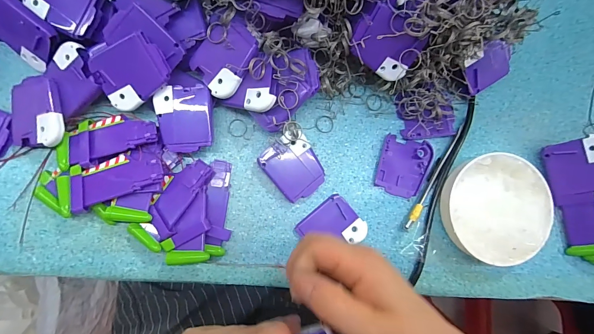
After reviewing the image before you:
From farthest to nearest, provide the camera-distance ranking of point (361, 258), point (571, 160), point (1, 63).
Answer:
1. point (571, 160)
2. point (1, 63)
3. point (361, 258)

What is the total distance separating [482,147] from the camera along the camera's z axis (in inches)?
13.24

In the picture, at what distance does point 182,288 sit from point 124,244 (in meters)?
0.104

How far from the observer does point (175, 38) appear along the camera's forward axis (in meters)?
0.281

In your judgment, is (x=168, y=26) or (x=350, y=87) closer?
(x=168, y=26)

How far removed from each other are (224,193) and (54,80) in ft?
0.594

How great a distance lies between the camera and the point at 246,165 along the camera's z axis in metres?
0.309

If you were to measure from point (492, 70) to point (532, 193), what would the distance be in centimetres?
13.0

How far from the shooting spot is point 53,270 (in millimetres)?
279

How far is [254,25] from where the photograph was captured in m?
0.273

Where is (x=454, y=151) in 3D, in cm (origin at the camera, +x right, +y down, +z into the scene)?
(16.1, -1.6, 32.1)

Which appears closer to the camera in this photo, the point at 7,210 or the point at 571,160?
the point at 7,210

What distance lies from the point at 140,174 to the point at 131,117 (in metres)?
0.059

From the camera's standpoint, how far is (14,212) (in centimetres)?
27.8

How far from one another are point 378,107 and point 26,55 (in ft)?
1.109

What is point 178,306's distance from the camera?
354 mm

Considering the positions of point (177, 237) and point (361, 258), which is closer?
point (361, 258)

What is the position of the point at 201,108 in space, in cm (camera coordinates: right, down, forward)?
(-8.7, -5.4, 28.0)

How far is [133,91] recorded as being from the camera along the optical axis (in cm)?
27.3

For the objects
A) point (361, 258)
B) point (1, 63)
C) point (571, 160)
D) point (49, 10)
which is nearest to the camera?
point (361, 258)

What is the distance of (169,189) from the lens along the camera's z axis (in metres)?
0.289

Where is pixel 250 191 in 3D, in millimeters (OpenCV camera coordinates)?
(-46, 24, 307)

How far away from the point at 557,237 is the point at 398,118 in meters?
0.210
